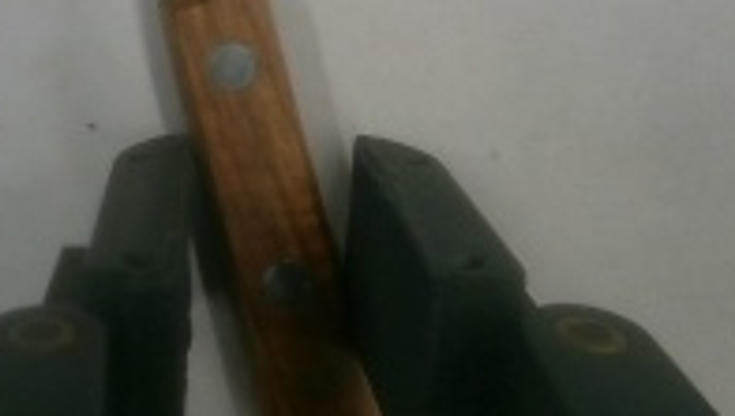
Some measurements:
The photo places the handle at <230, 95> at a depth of 9.6 centimeters.
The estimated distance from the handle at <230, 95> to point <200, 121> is 0.5 centimeters.
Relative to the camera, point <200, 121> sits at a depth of 9.7 centimeters.
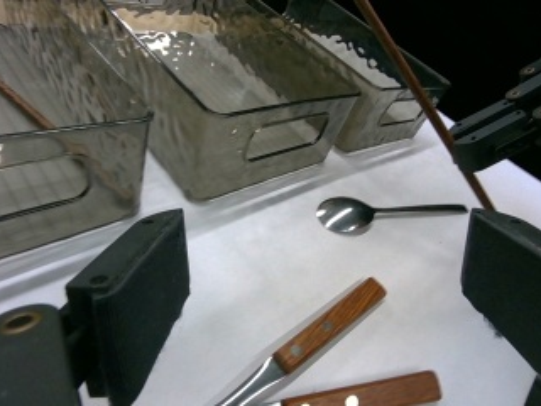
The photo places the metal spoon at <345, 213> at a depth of 30.4 centimeters.
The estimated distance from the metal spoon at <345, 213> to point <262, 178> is 7.5 centimeters.
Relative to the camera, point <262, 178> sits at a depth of 29.6 centimeters.
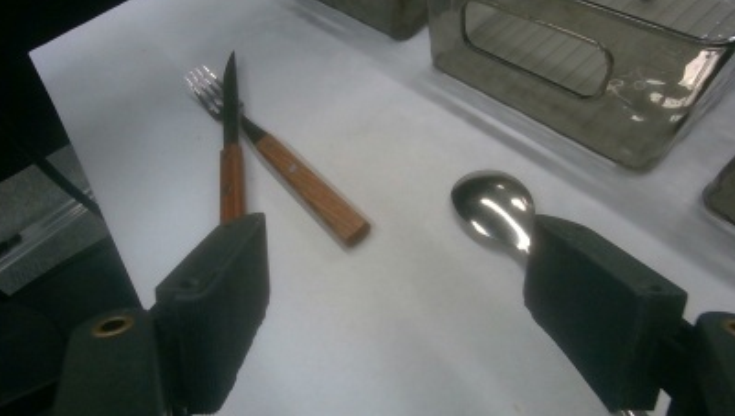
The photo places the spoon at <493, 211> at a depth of 20.6 centimeters.
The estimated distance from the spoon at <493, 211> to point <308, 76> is 17.4 centimeters.
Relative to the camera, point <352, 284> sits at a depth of 20.0 centimeters.
